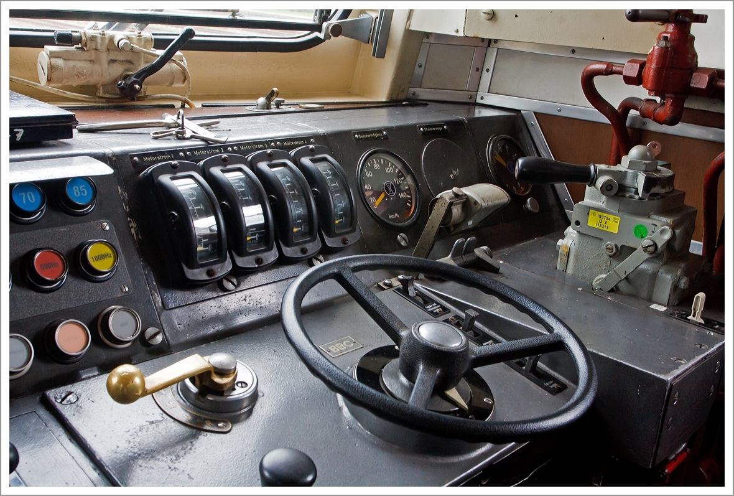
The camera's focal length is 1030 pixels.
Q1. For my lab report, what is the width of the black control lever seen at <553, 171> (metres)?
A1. It measures about 0.037 m.

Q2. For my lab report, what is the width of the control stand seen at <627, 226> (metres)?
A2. It measures about 0.227 m.

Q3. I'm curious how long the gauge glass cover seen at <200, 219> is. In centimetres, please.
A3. It comes to about 12.5 cm.

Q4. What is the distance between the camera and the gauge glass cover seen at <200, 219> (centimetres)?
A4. The gauge glass cover seen at <200, 219> sits about 148.4 cm away.

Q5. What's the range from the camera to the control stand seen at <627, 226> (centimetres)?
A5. Maybe 167.4 cm.

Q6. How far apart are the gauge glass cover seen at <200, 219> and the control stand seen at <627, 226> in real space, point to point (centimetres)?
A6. Estimated: 69.0 cm.

